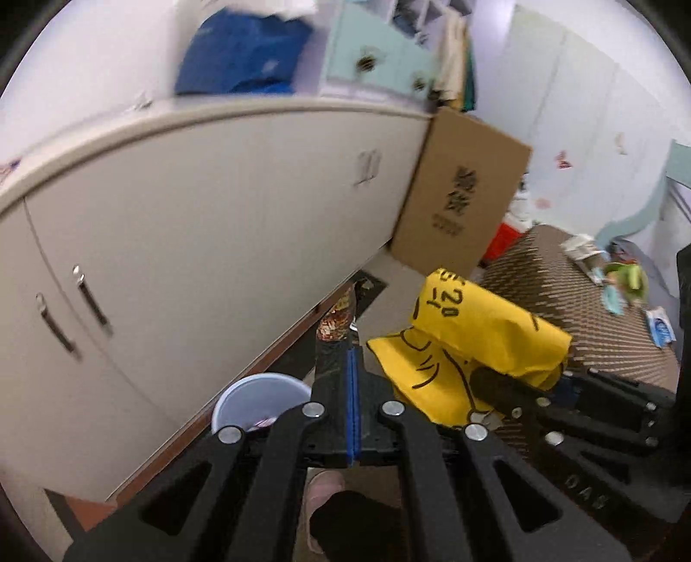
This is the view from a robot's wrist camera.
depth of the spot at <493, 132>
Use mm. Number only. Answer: 820
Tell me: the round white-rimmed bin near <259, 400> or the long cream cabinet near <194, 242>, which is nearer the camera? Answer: long cream cabinet
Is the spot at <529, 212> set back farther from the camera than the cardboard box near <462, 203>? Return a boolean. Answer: true
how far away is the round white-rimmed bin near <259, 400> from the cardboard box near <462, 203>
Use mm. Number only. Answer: 1096
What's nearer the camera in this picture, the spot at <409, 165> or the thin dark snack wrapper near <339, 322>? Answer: thin dark snack wrapper near <339, 322>
